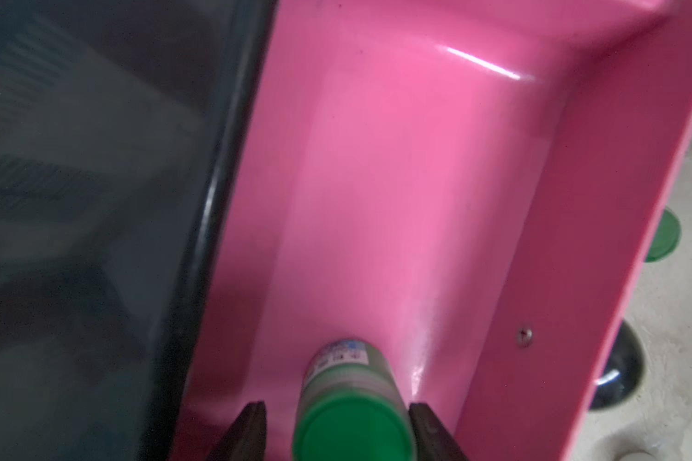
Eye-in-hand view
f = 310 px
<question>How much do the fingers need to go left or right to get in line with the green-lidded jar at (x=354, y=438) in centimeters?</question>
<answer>Right: 0.3 cm</answer>
